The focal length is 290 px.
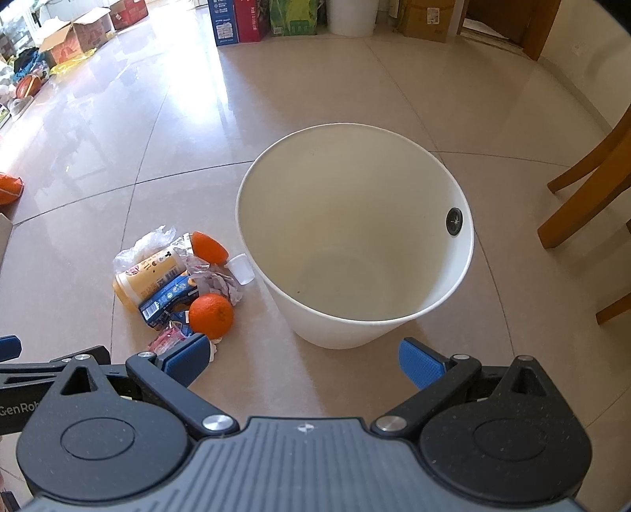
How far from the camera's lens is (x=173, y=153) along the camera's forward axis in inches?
25.97

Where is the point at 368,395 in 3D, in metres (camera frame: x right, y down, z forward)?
(0.104, 0.209, 0.441)

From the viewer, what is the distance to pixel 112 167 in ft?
2.146

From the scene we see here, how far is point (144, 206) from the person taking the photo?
0.592 m

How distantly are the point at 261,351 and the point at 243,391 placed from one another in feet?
0.254

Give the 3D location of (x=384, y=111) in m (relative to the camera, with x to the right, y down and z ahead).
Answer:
(0.223, -0.450, 0.715)

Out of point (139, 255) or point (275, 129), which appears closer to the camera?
point (139, 255)

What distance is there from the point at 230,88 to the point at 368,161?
692 millimetres

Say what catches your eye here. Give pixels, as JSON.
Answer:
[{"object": "wooden chair", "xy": [583, 205]}, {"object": "white bin", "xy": [355, 327]}]

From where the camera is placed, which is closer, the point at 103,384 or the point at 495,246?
the point at 103,384

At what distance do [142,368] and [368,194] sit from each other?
37.6cm

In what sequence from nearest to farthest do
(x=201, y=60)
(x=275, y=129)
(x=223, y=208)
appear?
(x=223, y=208) → (x=275, y=129) → (x=201, y=60)

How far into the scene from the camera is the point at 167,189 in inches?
23.97

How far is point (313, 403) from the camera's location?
43.9 cm

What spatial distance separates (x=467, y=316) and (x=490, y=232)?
0.219 meters

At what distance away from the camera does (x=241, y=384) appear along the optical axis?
45.1cm

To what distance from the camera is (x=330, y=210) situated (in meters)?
0.426

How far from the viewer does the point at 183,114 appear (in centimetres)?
73.0
